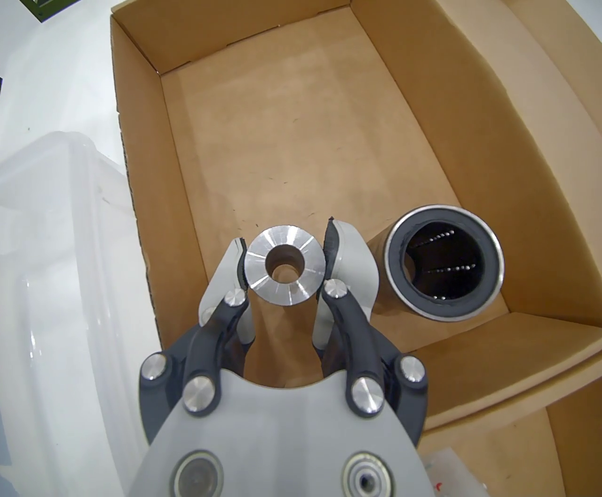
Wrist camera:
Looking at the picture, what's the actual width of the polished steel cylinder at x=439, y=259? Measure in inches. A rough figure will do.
2 in
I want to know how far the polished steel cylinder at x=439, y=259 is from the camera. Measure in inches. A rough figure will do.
5 in
